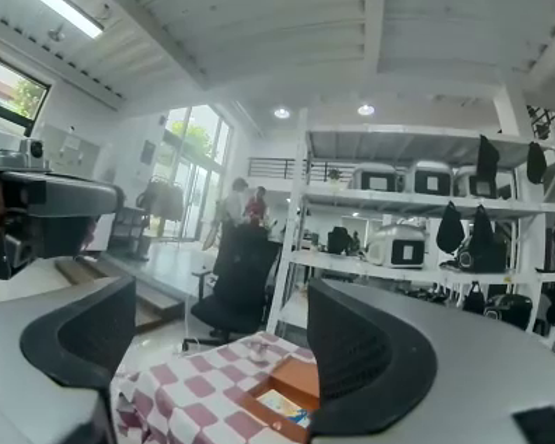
From this vantage point, how far off is point <143, 314>? Answer in metres. -> 1.76 m
Which is more close to camera, point <229, 97> or point <166, 58>? -> point <166, 58>
depth check: point <184, 80> vs point <154, 265>, which is farther -> point <154, 265>
What is the direct line distance between point <166, 58> and point <184, 80>? Answer in metres. -> 0.65 m
How far do you reckon point <100, 46> is from point <154, 265>? Answer in metres. -> 3.18 m
What's the distance to point <407, 56> from the camera position? Answer in metres. -> 1.60 m
